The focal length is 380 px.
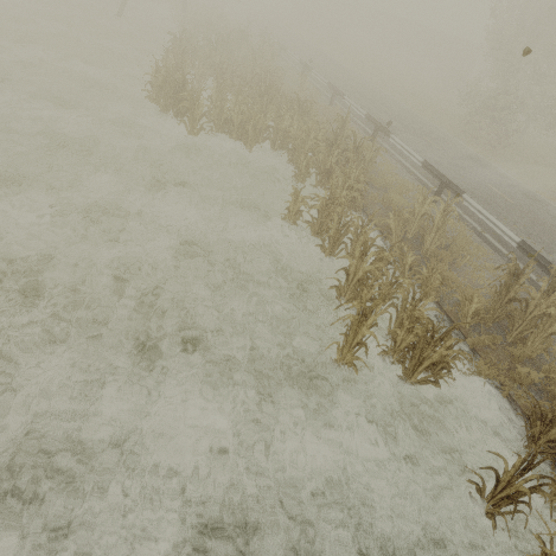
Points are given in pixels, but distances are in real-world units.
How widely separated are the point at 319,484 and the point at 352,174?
7481mm

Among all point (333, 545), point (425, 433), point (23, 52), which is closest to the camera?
point (333, 545)

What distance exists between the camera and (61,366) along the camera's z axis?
5805 millimetres

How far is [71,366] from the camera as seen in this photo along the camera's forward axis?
19.2 feet

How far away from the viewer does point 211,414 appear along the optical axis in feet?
18.9

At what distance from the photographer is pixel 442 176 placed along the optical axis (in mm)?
12442

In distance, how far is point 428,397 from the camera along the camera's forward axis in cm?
687

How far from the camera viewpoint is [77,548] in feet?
14.3

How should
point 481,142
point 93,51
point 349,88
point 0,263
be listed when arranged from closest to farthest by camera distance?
1. point 0,263
2. point 93,51
3. point 481,142
4. point 349,88

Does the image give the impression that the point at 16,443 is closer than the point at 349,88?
Yes

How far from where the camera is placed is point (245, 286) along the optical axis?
8.00 metres

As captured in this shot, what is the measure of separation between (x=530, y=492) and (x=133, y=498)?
4813 mm

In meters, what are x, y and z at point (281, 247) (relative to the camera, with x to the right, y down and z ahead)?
(0.13, -0.80, 9.37)

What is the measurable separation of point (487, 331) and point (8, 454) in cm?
820

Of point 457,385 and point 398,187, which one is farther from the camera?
point 398,187

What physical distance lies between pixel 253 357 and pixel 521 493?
13.9 ft

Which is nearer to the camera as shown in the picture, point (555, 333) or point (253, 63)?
point (555, 333)

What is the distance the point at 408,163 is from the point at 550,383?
10.5m

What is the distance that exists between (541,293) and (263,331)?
538 cm

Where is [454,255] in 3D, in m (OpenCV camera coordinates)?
(4.76, -0.62, 9.73)

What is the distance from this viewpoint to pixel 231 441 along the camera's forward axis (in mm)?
5521

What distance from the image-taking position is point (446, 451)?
6126 mm
